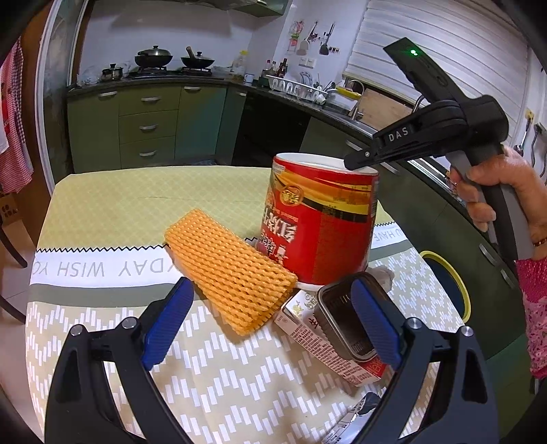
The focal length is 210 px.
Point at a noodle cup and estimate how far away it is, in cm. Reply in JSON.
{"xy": [320, 219], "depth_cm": 17.3}
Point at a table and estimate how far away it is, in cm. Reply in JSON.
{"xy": [113, 205], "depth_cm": 22.4}
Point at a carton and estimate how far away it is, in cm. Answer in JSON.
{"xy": [325, 345], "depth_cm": 15.9}
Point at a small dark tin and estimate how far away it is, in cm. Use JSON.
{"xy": [342, 321], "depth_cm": 14.3}
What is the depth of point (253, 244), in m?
0.26
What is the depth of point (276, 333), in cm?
18.1
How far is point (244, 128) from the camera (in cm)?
144.2
